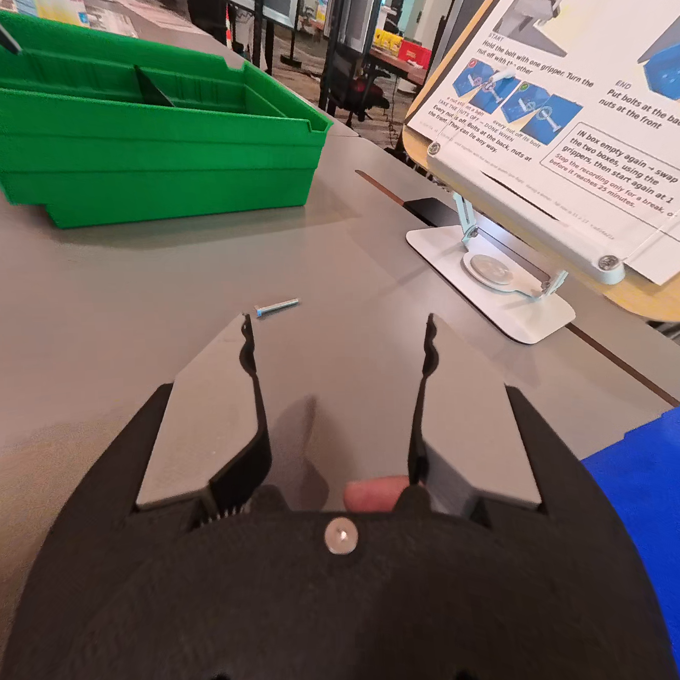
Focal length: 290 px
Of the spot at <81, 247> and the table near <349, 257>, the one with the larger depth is the table near <349, 257>.
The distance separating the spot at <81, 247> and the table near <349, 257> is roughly 25.6 cm.
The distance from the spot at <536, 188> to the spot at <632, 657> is 31.0 cm.
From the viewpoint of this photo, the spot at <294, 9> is 93.5 cm away.
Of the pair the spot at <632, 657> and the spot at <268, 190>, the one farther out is the spot at <268, 190>.
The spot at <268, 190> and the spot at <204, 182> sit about 7.7 cm from each other.
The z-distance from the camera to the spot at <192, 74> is 37.4 cm.
